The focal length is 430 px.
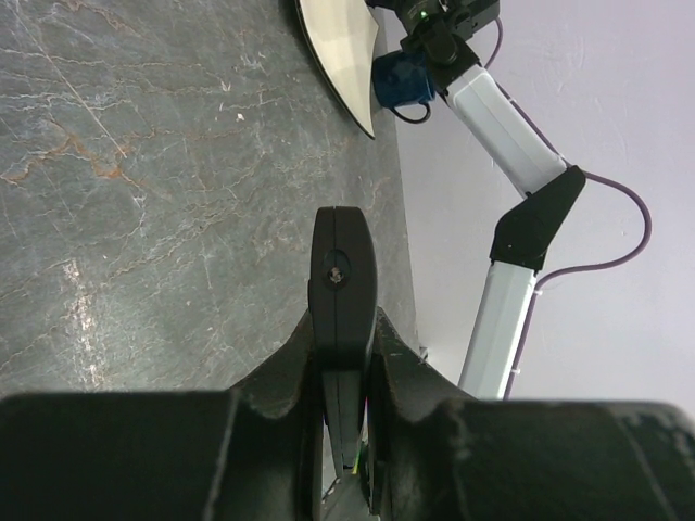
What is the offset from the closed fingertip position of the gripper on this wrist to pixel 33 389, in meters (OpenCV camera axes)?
(-0.133, 0.034, 0.028)

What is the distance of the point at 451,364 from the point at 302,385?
0.813 meters

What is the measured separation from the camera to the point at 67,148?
0.200 m

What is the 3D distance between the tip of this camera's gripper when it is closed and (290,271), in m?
0.244

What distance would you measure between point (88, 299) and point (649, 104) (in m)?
0.822

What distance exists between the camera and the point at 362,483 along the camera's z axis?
48.9 centimetres

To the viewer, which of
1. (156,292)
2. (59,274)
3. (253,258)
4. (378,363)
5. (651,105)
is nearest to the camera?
(378,363)

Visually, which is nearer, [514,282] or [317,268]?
[317,268]

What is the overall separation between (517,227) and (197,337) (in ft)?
1.251

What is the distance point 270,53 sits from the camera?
0.385m

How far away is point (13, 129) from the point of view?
17.9 centimetres

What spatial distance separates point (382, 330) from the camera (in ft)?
0.384

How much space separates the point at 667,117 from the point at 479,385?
21.43 inches

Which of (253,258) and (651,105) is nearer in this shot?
(253,258)

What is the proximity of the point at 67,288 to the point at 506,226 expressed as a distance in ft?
1.451

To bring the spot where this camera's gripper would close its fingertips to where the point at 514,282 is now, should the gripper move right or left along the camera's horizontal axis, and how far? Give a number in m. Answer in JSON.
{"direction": "right", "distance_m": 0.193}

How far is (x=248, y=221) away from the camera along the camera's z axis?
0.331m

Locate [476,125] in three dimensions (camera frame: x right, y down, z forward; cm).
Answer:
(15.5, -17.3, 53.9)

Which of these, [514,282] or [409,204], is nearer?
[514,282]

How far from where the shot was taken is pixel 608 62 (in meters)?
0.697

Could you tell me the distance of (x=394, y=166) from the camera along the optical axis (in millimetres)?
759

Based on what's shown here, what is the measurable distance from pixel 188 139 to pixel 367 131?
1.047ft

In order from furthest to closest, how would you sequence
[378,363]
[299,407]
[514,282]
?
[514,282] → [378,363] → [299,407]

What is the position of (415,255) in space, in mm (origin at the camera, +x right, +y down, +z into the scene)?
(119, -12, 834)

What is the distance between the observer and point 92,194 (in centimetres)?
21.0

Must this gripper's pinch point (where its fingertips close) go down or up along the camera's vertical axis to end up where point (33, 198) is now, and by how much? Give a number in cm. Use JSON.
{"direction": "up", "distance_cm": 4.7}

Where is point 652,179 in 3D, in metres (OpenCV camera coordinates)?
(0.493, -0.136, 0.697)
